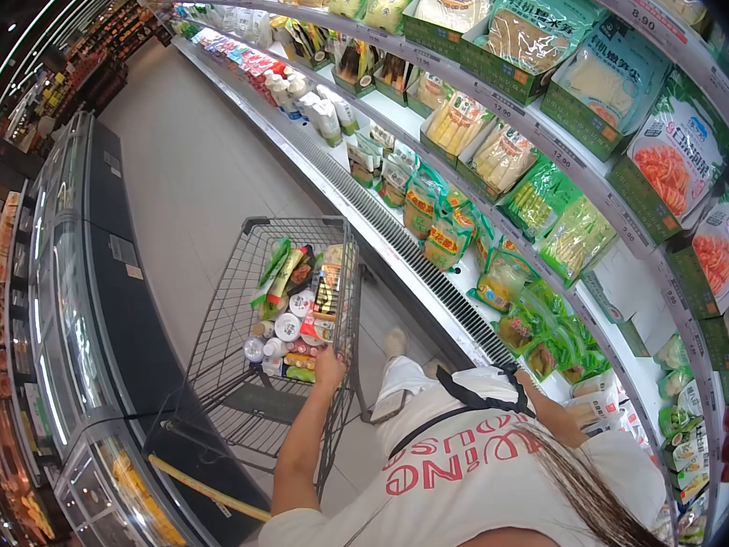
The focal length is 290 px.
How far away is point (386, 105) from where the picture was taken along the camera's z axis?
79.1 cm

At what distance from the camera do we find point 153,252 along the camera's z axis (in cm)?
192.9

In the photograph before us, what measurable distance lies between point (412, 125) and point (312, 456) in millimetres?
855

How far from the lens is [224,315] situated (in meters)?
0.847

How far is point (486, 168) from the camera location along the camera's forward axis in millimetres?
641

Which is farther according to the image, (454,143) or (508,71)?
(454,143)

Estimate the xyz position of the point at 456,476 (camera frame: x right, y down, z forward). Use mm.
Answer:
(86, 186, 205)

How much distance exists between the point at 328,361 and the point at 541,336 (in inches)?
26.07

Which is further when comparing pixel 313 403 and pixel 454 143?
pixel 454 143

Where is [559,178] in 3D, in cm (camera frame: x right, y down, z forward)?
(46.3, -22.5, 53.9)

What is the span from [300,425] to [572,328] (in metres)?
0.843

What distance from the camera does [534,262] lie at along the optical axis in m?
0.617

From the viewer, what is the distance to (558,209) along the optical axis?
55.6 centimetres

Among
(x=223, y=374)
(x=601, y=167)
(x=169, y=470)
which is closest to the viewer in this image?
(x=601, y=167)

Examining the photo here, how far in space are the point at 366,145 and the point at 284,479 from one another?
3.365 ft

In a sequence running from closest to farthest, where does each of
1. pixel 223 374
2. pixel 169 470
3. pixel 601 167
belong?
pixel 601 167
pixel 169 470
pixel 223 374

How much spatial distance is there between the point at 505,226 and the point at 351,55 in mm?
654

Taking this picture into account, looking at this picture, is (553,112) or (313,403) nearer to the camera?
(553,112)

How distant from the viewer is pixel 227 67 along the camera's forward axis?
147.3 cm

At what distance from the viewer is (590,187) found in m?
0.316

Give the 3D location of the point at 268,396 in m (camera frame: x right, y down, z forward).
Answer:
(-0.301, 0.387, 0.809)

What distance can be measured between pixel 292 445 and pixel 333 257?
0.659 metres

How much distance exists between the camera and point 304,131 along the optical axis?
4.026 feet
